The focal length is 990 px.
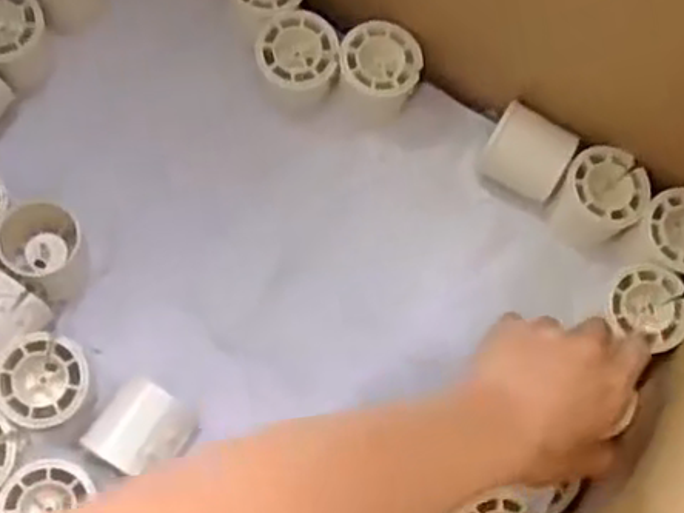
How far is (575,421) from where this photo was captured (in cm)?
48.5

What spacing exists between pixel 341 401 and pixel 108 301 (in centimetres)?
16.8

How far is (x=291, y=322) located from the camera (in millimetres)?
671

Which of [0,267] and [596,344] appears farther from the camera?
[0,267]

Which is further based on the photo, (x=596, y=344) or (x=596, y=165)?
(x=596, y=165)

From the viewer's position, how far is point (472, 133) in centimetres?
69.3

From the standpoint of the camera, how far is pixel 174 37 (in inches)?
27.78

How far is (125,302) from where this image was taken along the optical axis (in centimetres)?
66.5

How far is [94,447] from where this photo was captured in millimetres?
594

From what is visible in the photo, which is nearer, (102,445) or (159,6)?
(102,445)

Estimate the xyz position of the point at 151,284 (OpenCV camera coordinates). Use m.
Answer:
(-0.128, 0.019, 0.672)

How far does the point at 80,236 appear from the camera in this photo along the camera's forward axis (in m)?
0.66

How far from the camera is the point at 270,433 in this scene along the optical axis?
32.2 centimetres

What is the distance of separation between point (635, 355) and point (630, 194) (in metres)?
0.14

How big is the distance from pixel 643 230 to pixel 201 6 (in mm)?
345

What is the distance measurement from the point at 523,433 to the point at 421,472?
3.08 inches

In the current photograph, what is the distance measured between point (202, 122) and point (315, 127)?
3.15 inches

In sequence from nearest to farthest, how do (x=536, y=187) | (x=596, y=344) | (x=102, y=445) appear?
(x=596, y=344)
(x=102, y=445)
(x=536, y=187)

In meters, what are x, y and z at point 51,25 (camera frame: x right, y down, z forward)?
(-0.200, -0.160, 0.685)

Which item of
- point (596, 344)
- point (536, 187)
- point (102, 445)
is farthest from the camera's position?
point (536, 187)

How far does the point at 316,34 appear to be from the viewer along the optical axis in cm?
66.5

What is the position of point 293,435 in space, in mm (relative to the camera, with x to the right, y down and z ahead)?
(-16, 59, 331)

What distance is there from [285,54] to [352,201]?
111 mm
